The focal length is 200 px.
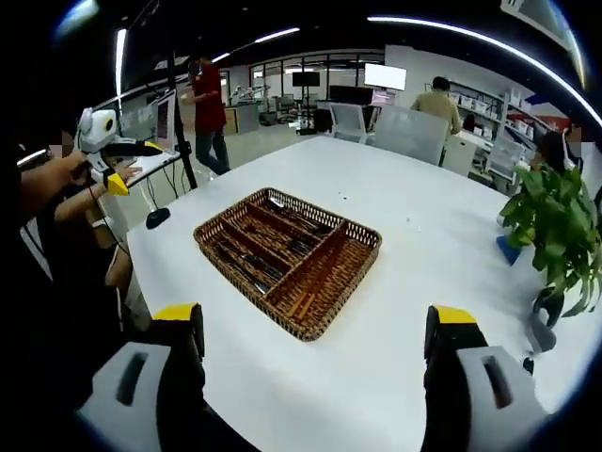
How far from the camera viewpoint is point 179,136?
2.203 ft

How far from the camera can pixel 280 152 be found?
0.957 metres

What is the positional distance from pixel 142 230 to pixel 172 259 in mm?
243

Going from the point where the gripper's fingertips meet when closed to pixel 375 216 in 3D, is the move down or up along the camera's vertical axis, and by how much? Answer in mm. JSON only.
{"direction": "up", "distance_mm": 68}

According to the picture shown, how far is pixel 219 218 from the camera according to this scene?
0.455 m

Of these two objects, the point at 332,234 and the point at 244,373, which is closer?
the point at 244,373

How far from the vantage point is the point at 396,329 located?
280 millimetres

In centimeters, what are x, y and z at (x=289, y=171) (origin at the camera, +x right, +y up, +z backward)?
(-8.6, 19.0, -75.6)

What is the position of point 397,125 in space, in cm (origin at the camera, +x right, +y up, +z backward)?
(50.6, 55.9, -99.9)

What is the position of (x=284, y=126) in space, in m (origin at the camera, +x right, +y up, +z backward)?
(-0.742, 2.590, -5.020)

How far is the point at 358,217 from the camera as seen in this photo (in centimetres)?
51.9

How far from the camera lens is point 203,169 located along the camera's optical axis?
9.439 ft

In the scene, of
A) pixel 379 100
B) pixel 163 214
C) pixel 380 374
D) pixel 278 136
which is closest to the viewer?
pixel 380 374

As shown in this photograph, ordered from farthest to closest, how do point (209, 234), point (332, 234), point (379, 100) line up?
point (379, 100) → point (209, 234) → point (332, 234)

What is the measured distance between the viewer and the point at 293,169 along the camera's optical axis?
774mm

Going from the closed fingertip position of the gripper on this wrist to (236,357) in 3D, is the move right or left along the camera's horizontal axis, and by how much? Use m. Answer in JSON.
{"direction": "left", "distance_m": 0.131}

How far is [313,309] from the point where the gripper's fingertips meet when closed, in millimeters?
210

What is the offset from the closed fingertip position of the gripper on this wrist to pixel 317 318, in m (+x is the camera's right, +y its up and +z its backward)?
(-0.001, -0.107, -0.174)

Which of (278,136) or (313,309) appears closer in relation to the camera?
(313,309)

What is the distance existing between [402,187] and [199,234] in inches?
25.65

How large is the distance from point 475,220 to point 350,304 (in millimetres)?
530

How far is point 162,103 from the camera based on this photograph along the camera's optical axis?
553 mm

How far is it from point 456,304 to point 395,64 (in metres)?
5.555

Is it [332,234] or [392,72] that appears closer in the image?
[332,234]

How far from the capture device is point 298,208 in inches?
20.24

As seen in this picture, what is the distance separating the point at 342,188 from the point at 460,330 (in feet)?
1.967

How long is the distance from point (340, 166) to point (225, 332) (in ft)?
2.347
